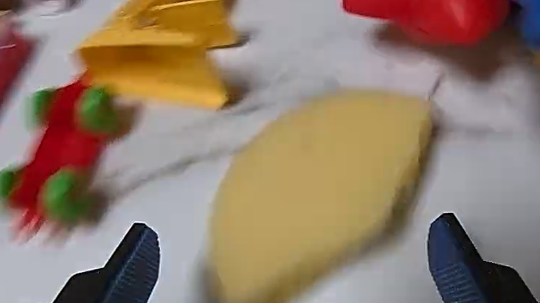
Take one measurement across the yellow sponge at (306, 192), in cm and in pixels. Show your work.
Actual size ~ 8.2 cm
Edge pixels: (209, 260), (429, 108)
Size in the image = sqrt((429 - 209)**2 + (260 - 108)**2) = 267 px
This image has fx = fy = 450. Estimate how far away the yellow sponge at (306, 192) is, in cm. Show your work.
Depth = focal length * actual size / size in the image = 450 * 8.2 / 267 = 13.8 cm
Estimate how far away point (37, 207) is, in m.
0.15
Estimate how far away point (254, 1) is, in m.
0.21
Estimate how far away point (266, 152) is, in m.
0.14
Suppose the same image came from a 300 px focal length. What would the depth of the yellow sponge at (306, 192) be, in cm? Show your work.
Depth = focal length * actual size / size in the image = 300 * 8.2 / 267 = 9.2 cm
